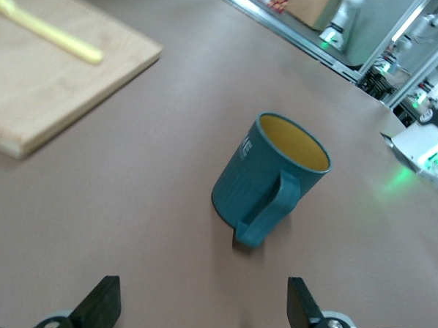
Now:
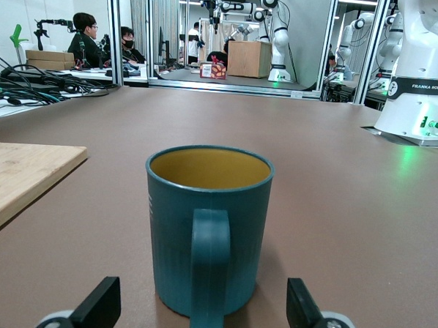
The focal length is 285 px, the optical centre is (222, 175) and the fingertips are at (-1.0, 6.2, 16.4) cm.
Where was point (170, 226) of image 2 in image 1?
[257, 171]
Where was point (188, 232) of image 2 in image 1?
[267, 181]
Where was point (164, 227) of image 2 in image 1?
[251, 169]
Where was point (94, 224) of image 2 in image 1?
[167, 128]
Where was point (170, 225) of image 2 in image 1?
[258, 170]
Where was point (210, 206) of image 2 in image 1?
[291, 172]
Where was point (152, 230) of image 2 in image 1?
[236, 164]
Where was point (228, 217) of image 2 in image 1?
[299, 185]
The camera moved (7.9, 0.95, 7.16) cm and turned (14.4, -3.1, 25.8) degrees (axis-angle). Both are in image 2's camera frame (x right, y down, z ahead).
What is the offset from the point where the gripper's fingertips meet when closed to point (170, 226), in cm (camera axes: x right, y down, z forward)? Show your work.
Match in image 1: (257, 171)
Lens distortion: small
Corrected for the turn = (257, 171) rotated by (-14.4, 3.1, -25.8) degrees = (284, 223)
Parallax in x = 284 − 170 = 114 px
Pixels from centre = 284 − 222 = 62 px
Depth = (focal length × move right − pixels from centre × move ahead) ÷ parallax = (285 × 7.9 − 62 × 7.16) ÷ 114 = (2251.5 − 443.92) ÷ 114 = 1807.58 ÷ 114 = 15.9 cm
Right of the camera = (x − centre x) × depth ÷ focal length = (170 − 222) × 15.9 ÷ 285 = -2.9 cm
Down from the camera = (y − centre y) × depth ÷ focal length = (226 − 175) × 15.9 ÷ 285 = 2.8 cm
Offset = (right, down, depth) − fingertips = (-2.9, 2.8, 15.9) − (-1.0, 6.2, 16.4) = (-1.9, -3.4, -0.5) cm
If I closed now, would that point be between the fingertips? no
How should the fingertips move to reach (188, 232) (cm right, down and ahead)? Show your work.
Match in image 1: (267, 181)
Lens distortion: small
Corrected for the turn = (267, 181) rotated by (-14.4, 3.1, -25.8) degrees = (298, 228)
Parallax in x = 298 − 188 = 110 px
Pixels from centre = 298 − 222 = 76 px
Depth = (focal length × move right − pixels from centre × move ahead) ÷ parallax = (285 × 7.9 − 76 × 7.16) ÷ 110 = (2251.5 − 544.16) ÷ 110 = 1707.34 ÷ 110 = 15.5 cm
Right of the camera = (x − centre x) × depth ÷ focal length = (188 − 222) × 15.5 ÷ 285 = -1.8 cm
Down from the camera = (y − centre y) × depth ÷ focal length = (232 − 175) × 15.5 ÷ 285 = 3.1 cm
Offset = (right, down, depth) − fingertips = (-1.8, 3.1, 15.5) − (-1.0, 6.2, 16.4) = (-0.8, -3.1, -0.9) cm
If I closed now, would that point be between the fingertips? no
